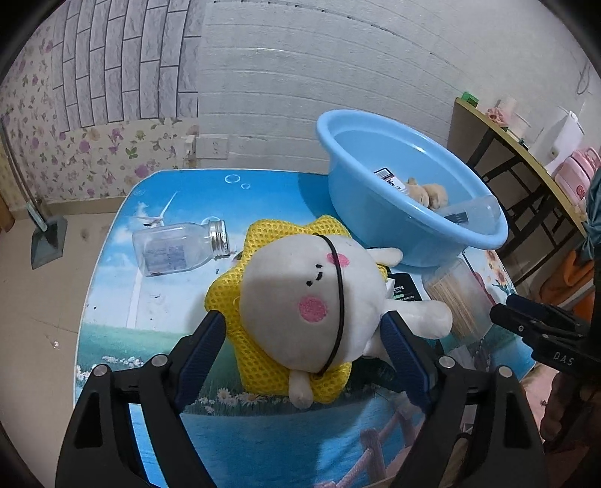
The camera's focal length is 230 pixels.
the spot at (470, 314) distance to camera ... 191 mm.
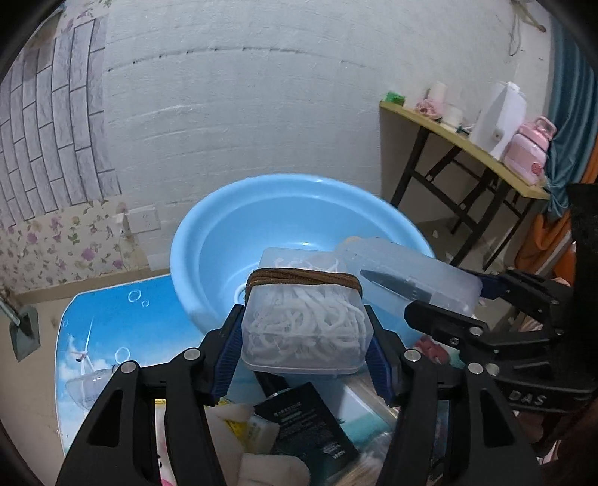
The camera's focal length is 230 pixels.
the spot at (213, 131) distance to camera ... 557 mm.
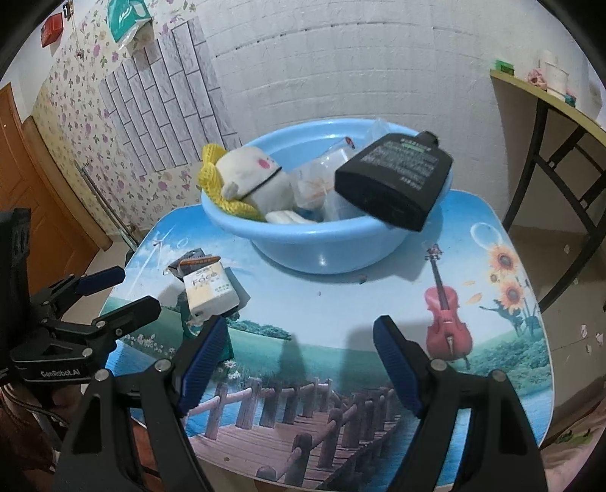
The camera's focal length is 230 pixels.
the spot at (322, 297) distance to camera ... 214 mm.
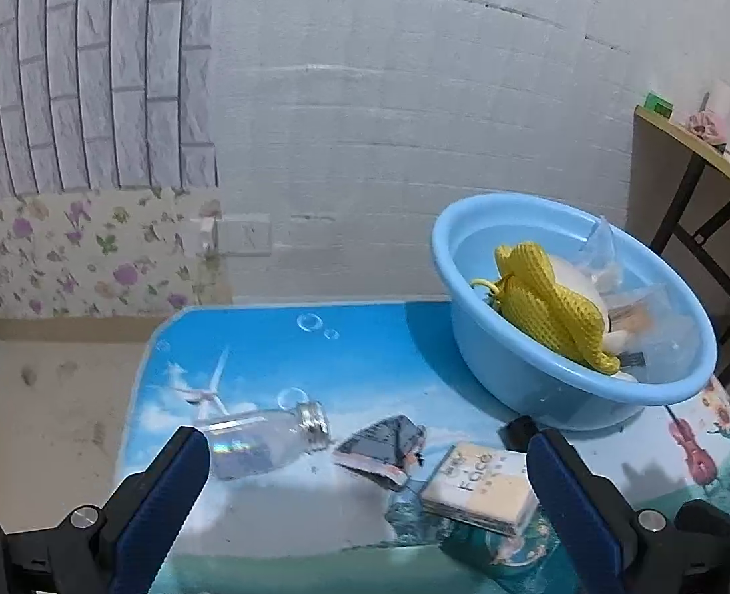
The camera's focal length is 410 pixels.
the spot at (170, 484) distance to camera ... 80 mm.
